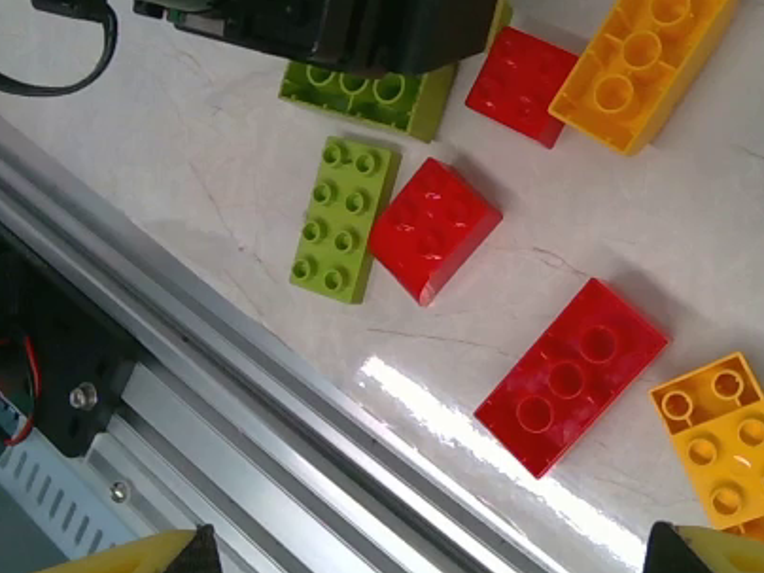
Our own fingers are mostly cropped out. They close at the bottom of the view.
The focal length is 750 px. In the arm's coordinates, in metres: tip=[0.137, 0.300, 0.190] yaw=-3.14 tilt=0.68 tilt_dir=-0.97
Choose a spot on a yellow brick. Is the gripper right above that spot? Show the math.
Yellow brick: pixel (647, 52)
Where the gripper would land: (645, 425)
Offset right in the picture ~ 0.008 m
Offset up in the picture ~ 0.123 m
Picture right, in the arm's axes = (cos(yaw), sin(yaw)) = (cos(-3.14), sin(-3.14)) = (-1.000, -0.002)
Picture up, in the arm's axes = (-sin(yaw), cos(yaw)) = (0.002, -1.000)
Move = offset right * picture right + offset up * picture up = 0.008 * (-1.000, -0.002) + 0.123 * (0.002, -1.000) = (-0.008, -0.123) m
Goal = tip + move = (0.137, 0.300) + (-0.008, -0.123) = (0.129, 0.177) m
Distance to move = sqrt((-0.008)**2 + (-0.123)**2) = 0.123 m
Lined up (within 0.02 m)? 0.123 >= 0.02, so no
